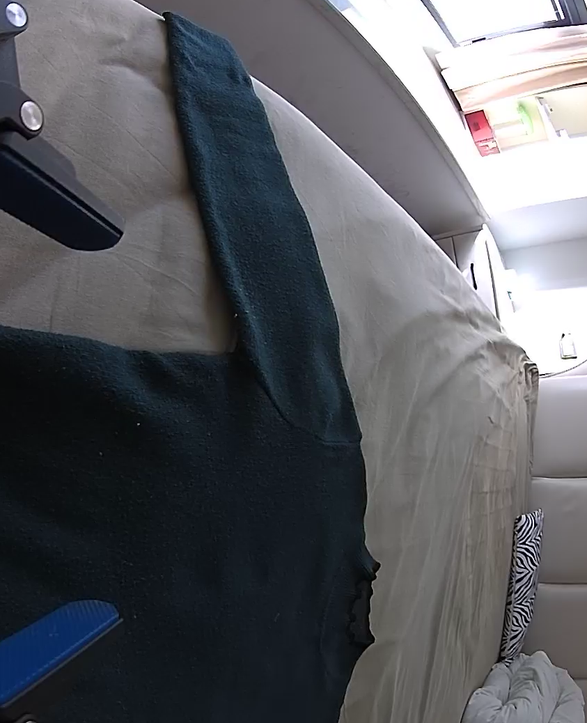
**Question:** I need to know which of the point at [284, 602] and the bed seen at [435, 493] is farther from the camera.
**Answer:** The bed seen at [435, 493]

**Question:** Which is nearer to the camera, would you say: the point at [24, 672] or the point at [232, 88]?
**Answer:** The point at [24, 672]

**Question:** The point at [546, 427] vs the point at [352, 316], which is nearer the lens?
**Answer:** The point at [352, 316]

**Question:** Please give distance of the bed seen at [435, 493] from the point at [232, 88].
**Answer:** About 610 millimeters

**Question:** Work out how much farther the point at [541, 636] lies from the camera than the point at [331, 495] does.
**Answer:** About 923 millimeters

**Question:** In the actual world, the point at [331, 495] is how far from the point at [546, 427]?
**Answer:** About 1610 millimeters

